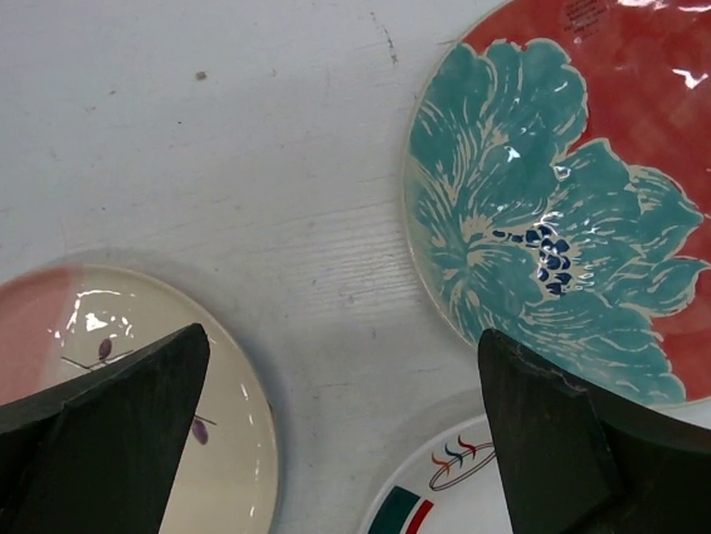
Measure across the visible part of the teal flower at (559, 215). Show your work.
Real span ~ 14.3 cm
Opposite edges: (406, 188), (684, 238)
Span in pixels = sqrt((684 - 406)**2 + (238 - 188)**2) = 282 px
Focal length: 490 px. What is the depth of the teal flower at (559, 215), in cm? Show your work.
Depth = focal length * real span / span in pixels = 490 * 14.3 / 282 = 24.8 cm
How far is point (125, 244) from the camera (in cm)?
29.0
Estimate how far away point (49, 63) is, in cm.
29.8
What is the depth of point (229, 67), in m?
0.286
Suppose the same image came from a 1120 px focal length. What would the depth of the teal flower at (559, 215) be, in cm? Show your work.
Depth = focal length * real span / span in pixels = 1120 * 14.3 / 282 = 56.8 cm
